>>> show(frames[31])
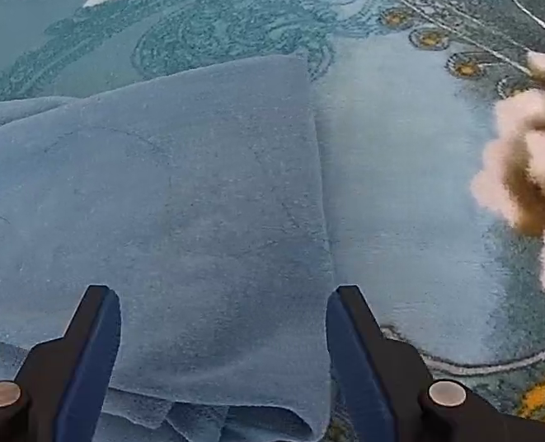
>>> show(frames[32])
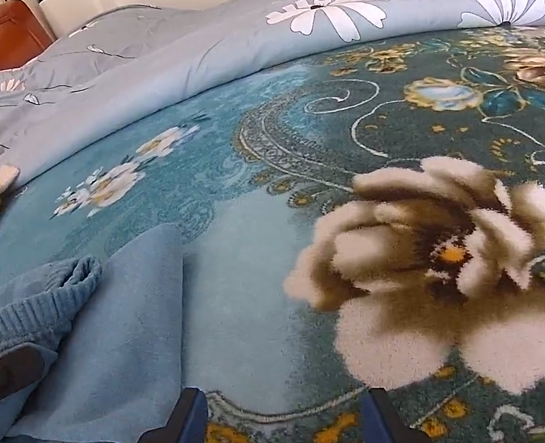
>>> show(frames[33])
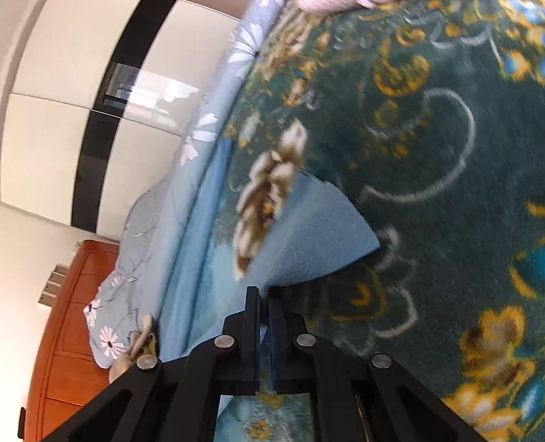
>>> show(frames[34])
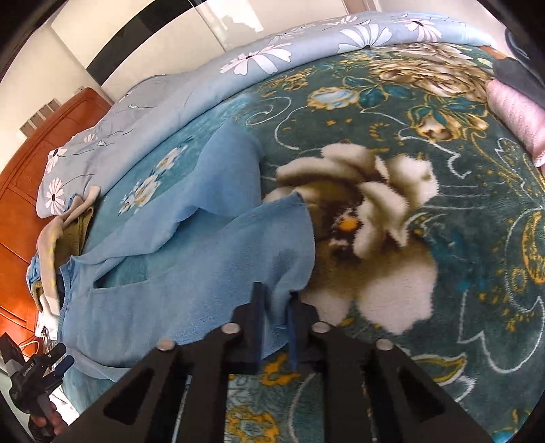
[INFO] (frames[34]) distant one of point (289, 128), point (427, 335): Point (289, 128)
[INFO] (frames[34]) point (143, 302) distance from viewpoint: 7 inches
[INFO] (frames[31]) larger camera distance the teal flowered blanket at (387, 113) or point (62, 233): The teal flowered blanket at (387, 113)
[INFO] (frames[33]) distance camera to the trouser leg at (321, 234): 5 inches
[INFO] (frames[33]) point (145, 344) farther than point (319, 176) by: 20 inches
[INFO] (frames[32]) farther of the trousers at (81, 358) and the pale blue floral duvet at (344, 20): The pale blue floral duvet
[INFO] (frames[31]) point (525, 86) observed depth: 8 inches
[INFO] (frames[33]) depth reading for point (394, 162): 5 inches
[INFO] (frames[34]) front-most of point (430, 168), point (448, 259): Point (448, 259)
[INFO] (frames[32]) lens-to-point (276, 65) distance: 20 inches
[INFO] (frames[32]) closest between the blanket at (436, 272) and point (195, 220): The blanket at (436, 272)
